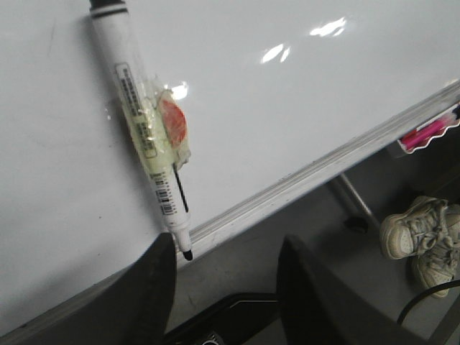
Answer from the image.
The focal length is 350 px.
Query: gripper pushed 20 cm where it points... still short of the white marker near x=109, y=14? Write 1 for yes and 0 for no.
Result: 0
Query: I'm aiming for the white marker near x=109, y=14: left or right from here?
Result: left
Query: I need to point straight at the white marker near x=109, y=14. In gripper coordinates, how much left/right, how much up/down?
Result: 5.1 cm to the left; 7.6 cm up
